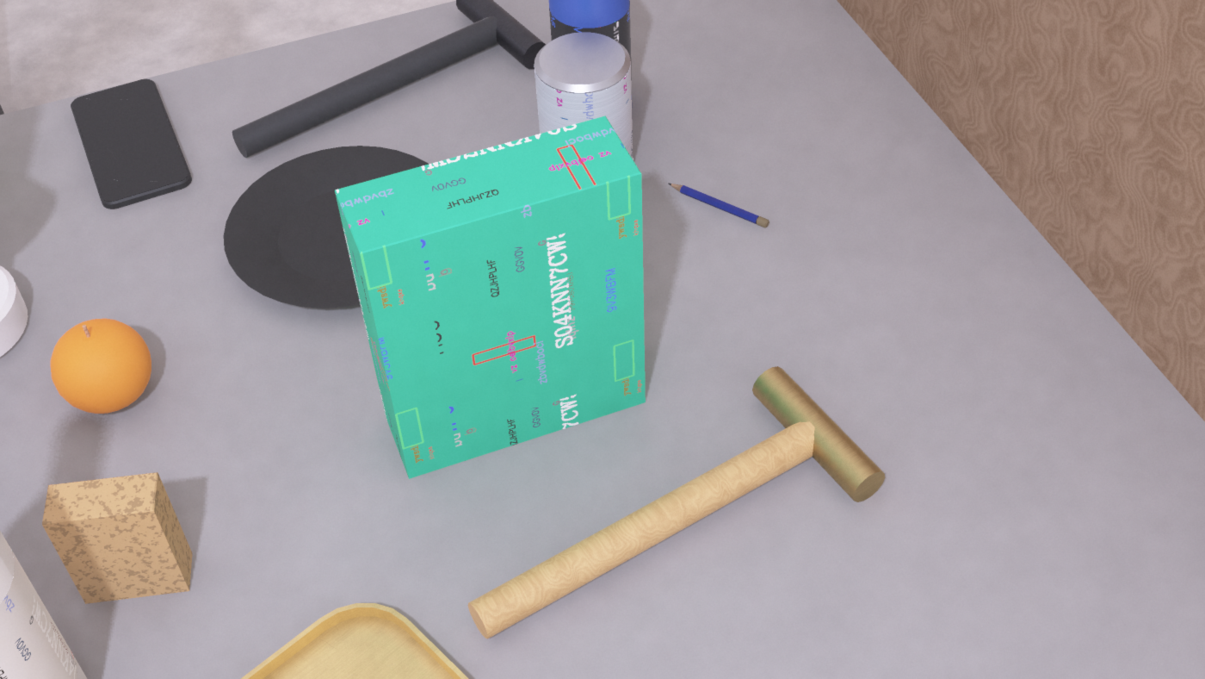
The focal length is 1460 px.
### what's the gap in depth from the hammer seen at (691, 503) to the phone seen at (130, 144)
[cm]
28.4 centimeters.

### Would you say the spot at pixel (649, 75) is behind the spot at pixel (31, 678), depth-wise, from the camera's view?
Yes.

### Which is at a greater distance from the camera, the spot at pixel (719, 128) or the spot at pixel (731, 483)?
The spot at pixel (719, 128).

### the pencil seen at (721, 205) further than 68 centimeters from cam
Yes.

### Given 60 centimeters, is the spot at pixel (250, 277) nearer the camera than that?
No.

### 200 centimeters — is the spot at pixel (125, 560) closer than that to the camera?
Yes.

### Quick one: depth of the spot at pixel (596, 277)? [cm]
91.8 centimeters.

